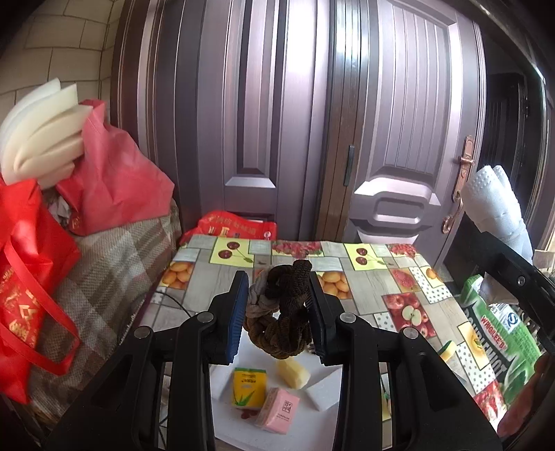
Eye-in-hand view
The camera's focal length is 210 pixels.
camera distance the spot at x=193, y=282 minus the spot at x=344, y=331: 408 millimeters.
camera distance the spot at x=239, y=137 minus the spot at x=143, y=332: 690 millimeters.
camera distance the spot at x=327, y=270 minus the spot at x=368, y=335: 504 millimeters.
camera-to-spot at x=298, y=181 distance: 816 millimeters.
distance the spot at x=298, y=181 to the spot at x=344, y=331: 779 millimeters.
